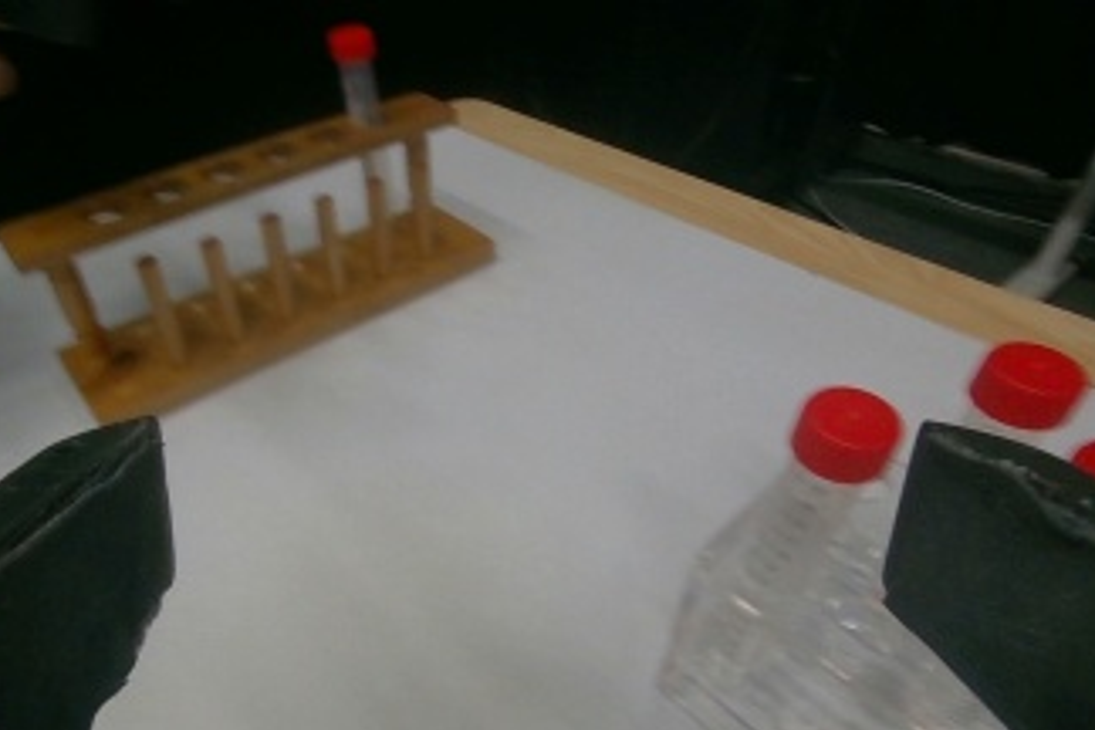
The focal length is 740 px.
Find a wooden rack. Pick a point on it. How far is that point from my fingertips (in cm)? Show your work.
Where the fingertips would meet: at (509, 447), depth ≈ 11.2 cm
Wooden rack: at (150, 363), depth ≈ 36.2 cm
Forward = object depth − fingertip depth = 36.2 − 11.2 = 25.0 cm
Right of the fingertips ≈ -15.7 cm
Down from the fingertips ≈ -2.7 cm
Distance = √(forward² + right² + down²) = √(25.0² + (-15.7)² + (-2.7)²) = 29.6 cm
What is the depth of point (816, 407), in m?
0.161
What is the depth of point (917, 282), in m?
0.451
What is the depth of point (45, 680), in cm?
6.5
